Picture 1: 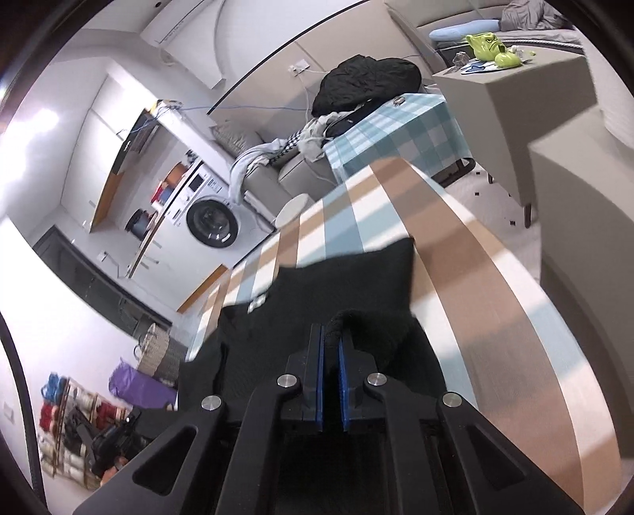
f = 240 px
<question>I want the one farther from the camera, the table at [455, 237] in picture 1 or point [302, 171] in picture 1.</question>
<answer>My answer is point [302, 171] in picture 1.</answer>
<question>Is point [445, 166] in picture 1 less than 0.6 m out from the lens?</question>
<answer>No.</answer>
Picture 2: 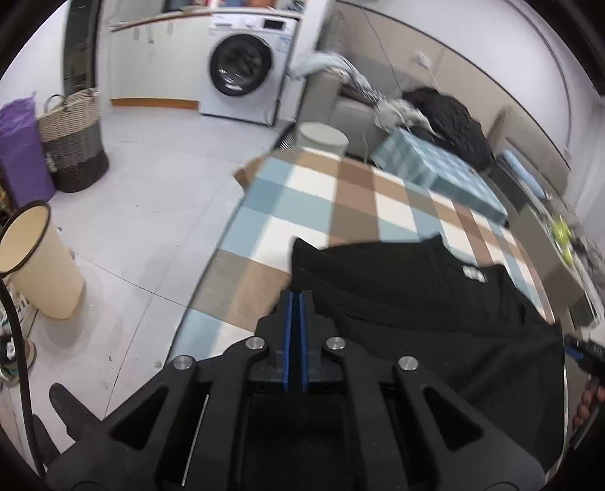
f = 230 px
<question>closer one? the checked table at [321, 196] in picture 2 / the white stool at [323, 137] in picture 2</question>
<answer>The checked table is in front.</answer>
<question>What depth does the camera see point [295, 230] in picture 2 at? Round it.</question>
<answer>It's about 0.27 m away.</answer>
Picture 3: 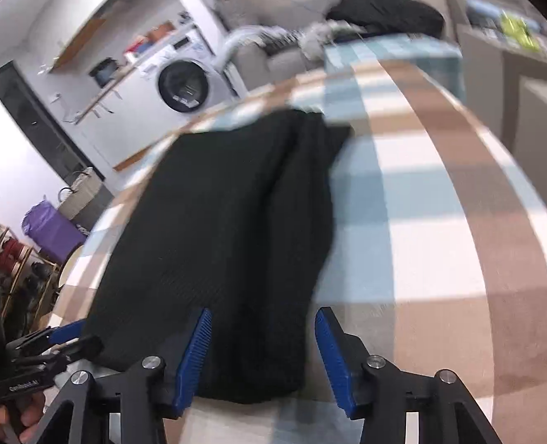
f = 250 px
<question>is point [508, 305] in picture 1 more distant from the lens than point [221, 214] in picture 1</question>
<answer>No.</answer>
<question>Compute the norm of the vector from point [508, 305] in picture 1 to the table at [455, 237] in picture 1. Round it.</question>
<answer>Roughly 0.11 m in a straight line.</answer>
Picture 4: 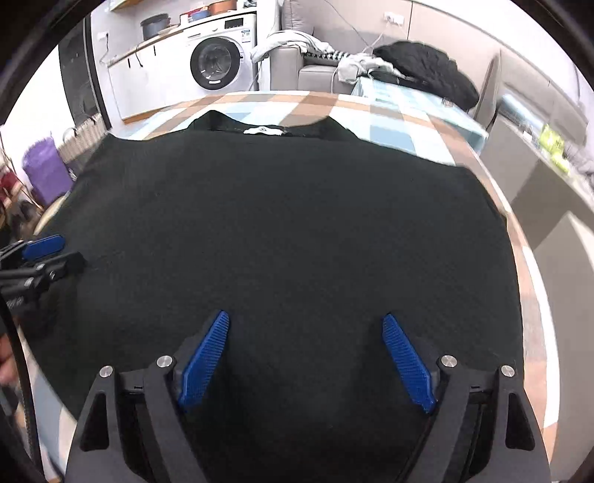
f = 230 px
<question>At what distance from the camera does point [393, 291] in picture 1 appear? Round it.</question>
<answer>The camera is 0.24 m from point [393, 291] in picture 1.</answer>
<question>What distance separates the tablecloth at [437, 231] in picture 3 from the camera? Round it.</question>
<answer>I'd say 0.16 m.</answer>
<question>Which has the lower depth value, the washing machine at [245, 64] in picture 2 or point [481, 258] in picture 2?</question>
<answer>Pretty sure it's point [481, 258] in picture 2.</answer>
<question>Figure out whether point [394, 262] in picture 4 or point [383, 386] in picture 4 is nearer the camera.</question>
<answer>Point [383, 386] in picture 4 is nearer the lens.</answer>
